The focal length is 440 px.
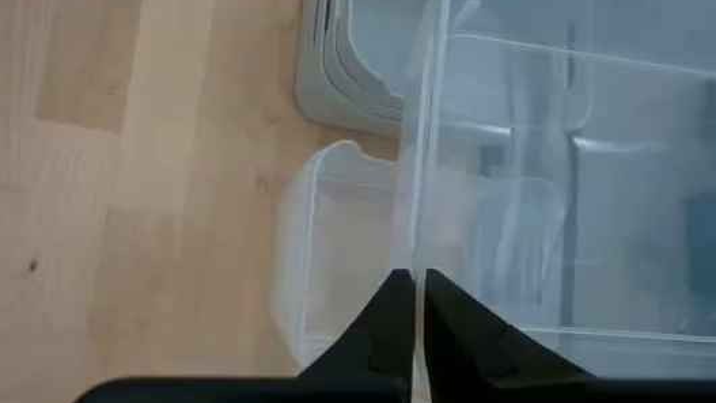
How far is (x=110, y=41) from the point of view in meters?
0.298

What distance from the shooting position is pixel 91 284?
0.916 feet

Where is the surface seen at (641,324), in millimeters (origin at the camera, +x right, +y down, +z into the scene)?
(134, 58, 202)

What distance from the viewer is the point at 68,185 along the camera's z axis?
0.280 meters

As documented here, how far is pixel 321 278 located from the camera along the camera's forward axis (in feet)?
1.113

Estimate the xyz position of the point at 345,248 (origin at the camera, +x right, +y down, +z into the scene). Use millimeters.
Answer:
(-10, 38, 351)

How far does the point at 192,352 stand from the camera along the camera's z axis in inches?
11.83

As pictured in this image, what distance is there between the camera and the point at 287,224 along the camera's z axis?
1.087 ft

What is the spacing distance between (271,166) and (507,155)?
0.191 meters

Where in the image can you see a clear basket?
(586, 197)

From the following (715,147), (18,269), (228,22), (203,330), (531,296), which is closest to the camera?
(531,296)

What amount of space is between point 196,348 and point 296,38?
0.246m

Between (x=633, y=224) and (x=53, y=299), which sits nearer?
(x=633, y=224)

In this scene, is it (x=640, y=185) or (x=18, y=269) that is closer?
(x=640, y=185)

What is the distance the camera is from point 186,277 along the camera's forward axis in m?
0.304

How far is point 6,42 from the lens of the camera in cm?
27.3

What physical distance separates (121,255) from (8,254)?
0.059m
